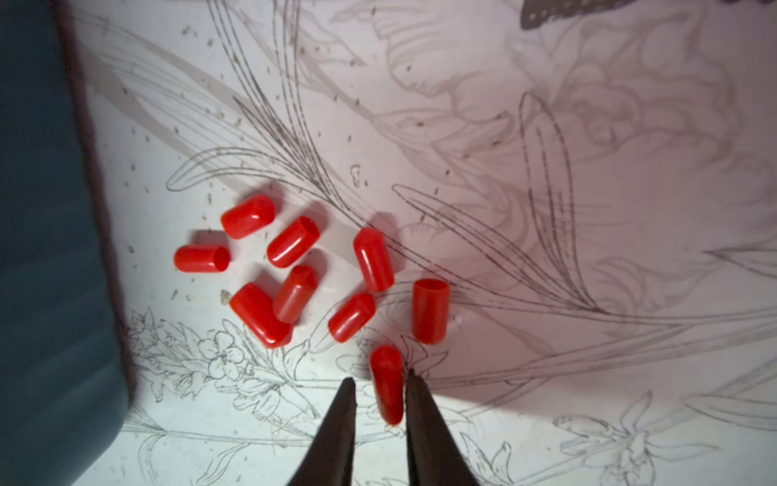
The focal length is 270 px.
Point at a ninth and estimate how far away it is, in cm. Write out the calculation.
Position in the image: (387, 385)
Opposite edges: (383, 344), (393, 426)
Span in the image = sqrt((393 - 383)^2 + (426 - 344)^2) = 83 px
Actual span: about 2.8 cm
Depth = focal length * actual span / span in the image = 270 * 2.8 / 83 = 9.1 cm
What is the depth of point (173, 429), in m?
0.132
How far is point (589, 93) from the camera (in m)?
0.070
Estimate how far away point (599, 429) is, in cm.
9.2
